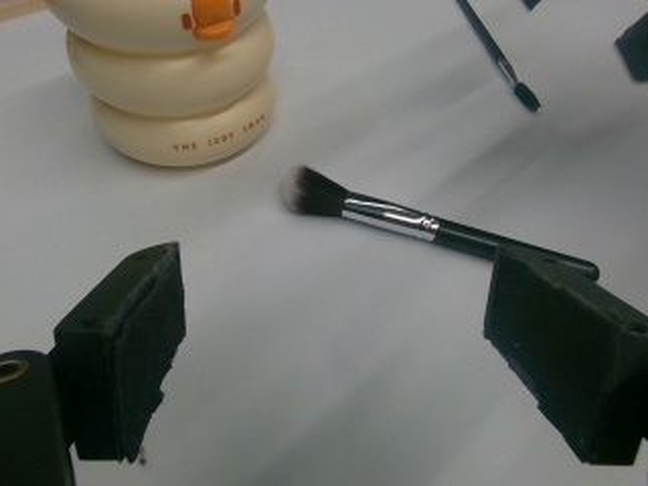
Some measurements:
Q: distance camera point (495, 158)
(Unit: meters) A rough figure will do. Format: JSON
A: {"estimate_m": 0.26}
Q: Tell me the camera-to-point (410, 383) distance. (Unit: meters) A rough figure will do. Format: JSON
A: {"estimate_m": 0.18}
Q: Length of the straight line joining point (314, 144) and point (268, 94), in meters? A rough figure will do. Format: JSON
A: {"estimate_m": 0.04}
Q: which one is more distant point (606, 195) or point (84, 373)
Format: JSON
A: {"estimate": "point (606, 195)"}
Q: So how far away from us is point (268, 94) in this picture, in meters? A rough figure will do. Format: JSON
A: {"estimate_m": 0.24}
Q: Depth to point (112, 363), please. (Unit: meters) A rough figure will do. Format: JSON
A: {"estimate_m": 0.06}
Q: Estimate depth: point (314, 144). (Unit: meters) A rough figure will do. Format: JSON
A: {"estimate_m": 0.26}
